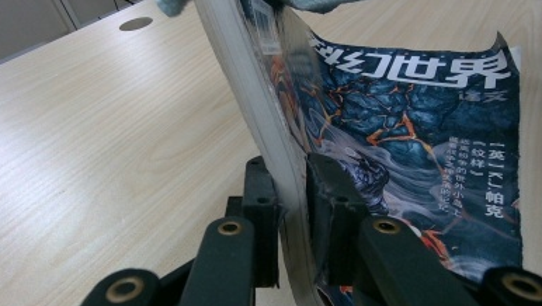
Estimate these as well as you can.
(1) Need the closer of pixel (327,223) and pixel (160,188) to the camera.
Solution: pixel (327,223)
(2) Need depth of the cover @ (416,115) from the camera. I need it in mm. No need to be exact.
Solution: 212 mm
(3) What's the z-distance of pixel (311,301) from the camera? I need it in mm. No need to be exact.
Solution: 87 mm
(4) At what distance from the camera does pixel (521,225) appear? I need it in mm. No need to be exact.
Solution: 156 mm
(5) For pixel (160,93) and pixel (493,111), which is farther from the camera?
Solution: pixel (160,93)
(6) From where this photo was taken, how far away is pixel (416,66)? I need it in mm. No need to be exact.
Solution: 257 mm
